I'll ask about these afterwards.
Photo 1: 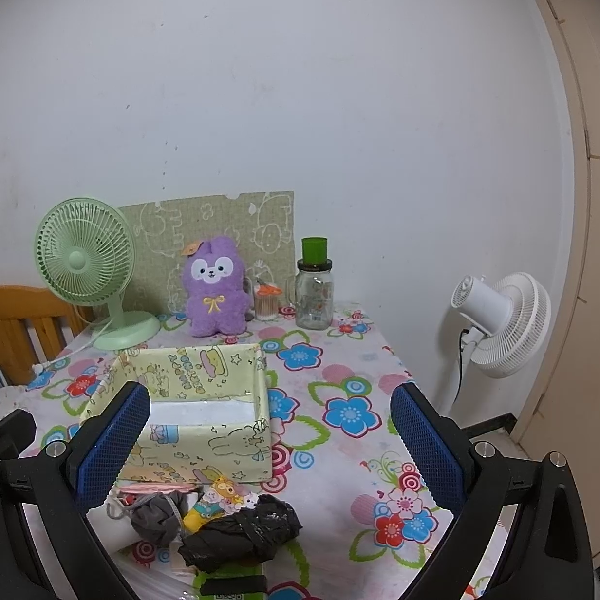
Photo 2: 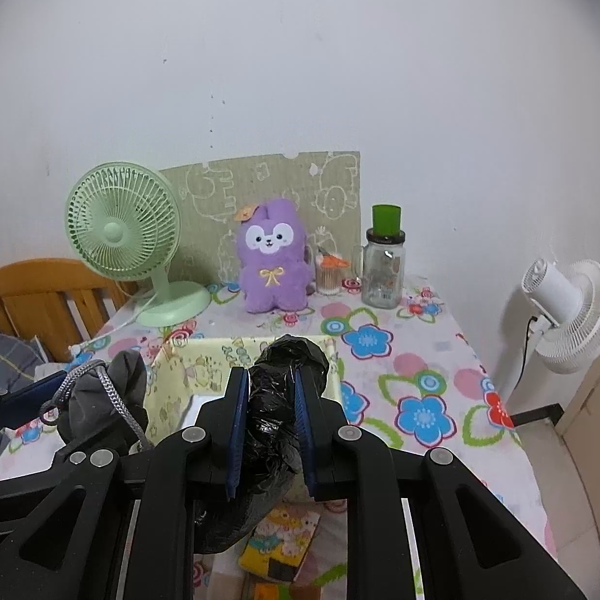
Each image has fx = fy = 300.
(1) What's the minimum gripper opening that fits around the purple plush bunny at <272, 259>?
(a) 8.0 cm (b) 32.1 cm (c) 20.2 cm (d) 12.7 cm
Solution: d
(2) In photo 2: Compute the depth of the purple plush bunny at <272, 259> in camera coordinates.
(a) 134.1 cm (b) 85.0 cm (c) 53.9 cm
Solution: c
